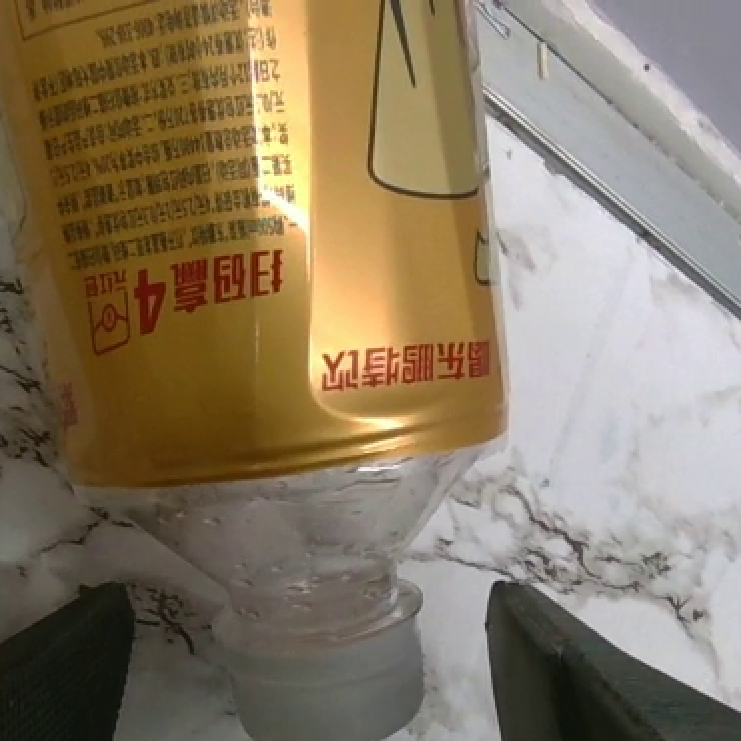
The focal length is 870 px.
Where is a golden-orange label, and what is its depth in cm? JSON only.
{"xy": [249, 141], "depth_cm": 9.2}
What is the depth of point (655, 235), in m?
0.21
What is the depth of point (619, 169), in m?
0.20
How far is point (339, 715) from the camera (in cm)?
12.5
